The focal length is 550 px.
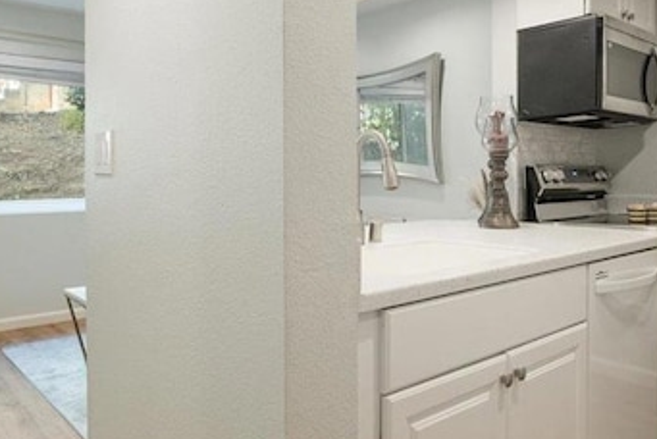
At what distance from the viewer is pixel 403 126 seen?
2.72 m

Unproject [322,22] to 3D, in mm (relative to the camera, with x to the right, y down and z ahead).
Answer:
(-13, -344, 941)

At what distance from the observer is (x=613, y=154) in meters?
3.20

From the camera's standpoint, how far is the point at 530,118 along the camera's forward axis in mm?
2629

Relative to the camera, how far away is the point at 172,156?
1208mm

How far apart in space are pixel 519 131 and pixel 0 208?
3.57 m

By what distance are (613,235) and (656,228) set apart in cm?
32

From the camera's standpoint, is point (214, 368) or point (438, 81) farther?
point (438, 81)

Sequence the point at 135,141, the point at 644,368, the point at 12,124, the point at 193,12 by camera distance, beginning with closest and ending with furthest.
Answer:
1. the point at 193,12
2. the point at 135,141
3. the point at 644,368
4. the point at 12,124

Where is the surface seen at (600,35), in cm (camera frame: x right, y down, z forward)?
(114, -79, 241)

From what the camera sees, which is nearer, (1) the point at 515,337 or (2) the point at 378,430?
(2) the point at 378,430

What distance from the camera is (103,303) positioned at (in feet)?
5.11

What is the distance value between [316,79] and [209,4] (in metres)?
0.31

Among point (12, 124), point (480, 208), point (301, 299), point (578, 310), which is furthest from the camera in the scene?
point (12, 124)

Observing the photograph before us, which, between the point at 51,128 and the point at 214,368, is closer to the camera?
the point at 214,368

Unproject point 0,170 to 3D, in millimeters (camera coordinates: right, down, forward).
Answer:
(-2461, -369, 3937)

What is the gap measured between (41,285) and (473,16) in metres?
3.48

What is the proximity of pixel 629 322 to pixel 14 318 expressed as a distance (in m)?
3.82

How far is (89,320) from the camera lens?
1.63m

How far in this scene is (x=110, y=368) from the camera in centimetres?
152

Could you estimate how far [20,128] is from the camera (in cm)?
401

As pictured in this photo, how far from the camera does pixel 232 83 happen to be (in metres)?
1.01

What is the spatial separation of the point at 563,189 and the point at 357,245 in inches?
81.1
